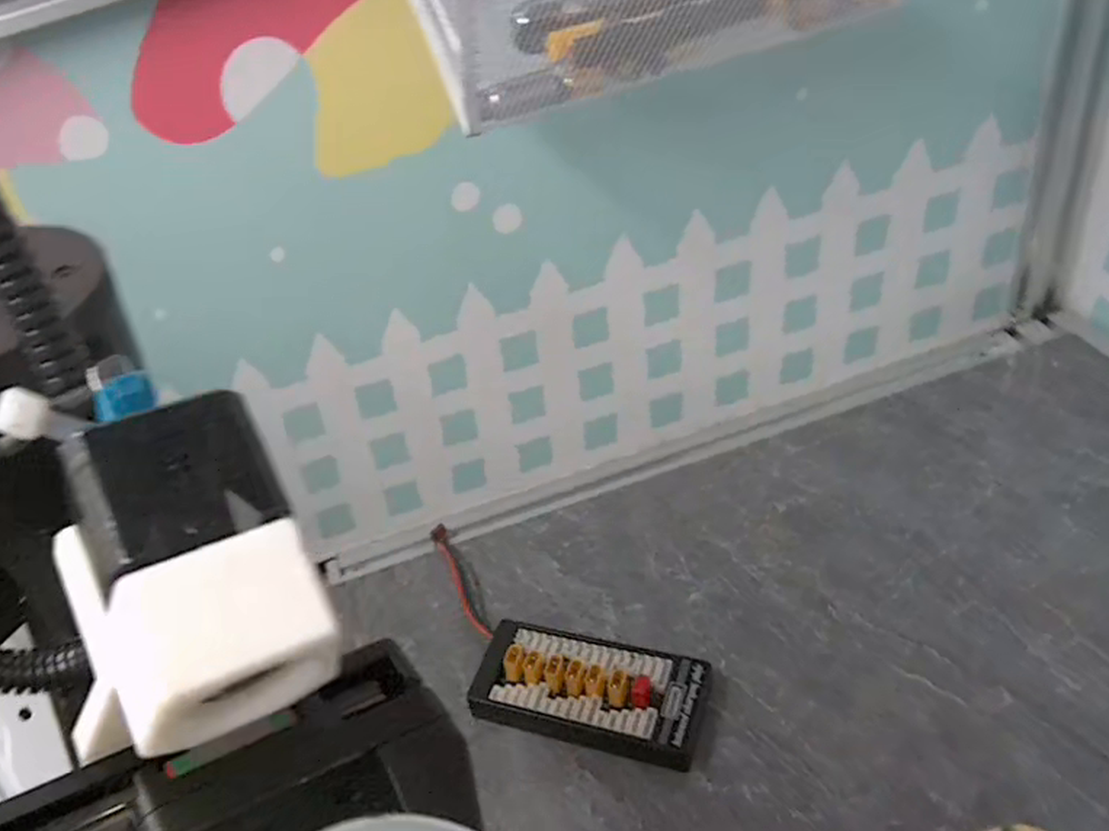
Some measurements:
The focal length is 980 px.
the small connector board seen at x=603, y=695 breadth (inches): 2.7
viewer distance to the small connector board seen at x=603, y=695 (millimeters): 612
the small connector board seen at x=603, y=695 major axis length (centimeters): 14.5
